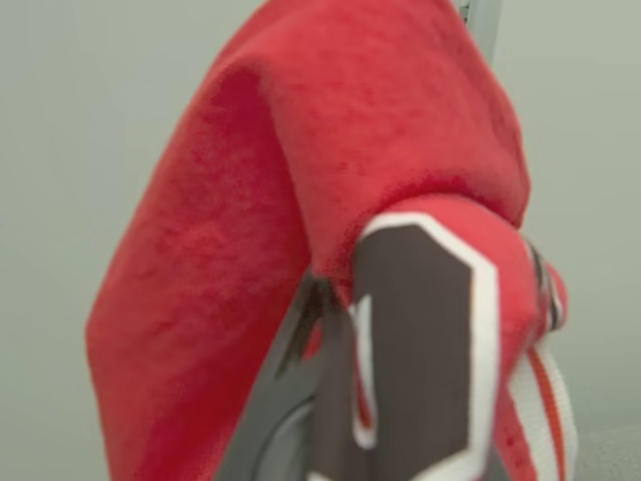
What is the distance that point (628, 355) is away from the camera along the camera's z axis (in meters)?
1.033

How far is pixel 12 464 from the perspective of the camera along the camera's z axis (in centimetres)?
73.3

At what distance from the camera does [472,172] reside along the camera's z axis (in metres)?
0.090

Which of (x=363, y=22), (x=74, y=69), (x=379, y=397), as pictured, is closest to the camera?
(x=379, y=397)

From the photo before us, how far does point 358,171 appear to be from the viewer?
8.6cm

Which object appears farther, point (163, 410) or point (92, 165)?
point (92, 165)

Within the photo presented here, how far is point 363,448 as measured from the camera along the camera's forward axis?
0.218ft

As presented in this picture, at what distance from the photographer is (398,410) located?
0.066 m

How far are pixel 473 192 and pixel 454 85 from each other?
0.060 feet

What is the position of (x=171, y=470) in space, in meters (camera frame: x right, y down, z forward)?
(-0.024, 0.037, 0.107)

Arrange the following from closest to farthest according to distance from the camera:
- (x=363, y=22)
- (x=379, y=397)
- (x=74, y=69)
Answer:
(x=379, y=397)
(x=363, y=22)
(x=74, y=69)

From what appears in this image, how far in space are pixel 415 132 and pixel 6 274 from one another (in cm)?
68.8

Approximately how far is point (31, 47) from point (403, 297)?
0.670m

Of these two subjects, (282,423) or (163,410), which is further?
(163,410)

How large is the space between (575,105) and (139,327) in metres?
0.893

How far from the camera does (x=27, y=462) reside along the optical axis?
0.739 m

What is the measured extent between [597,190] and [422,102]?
93.0 centimetres

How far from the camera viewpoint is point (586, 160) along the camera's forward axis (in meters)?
0.917

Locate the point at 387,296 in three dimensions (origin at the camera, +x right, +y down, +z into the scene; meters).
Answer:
(0.008, 0.006, 0.075)

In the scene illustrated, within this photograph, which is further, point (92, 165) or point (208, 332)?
point (92, 165)

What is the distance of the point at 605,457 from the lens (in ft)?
2.111

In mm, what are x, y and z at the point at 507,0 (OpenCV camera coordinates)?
(235, -301, 818)

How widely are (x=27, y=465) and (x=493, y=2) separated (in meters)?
0.774
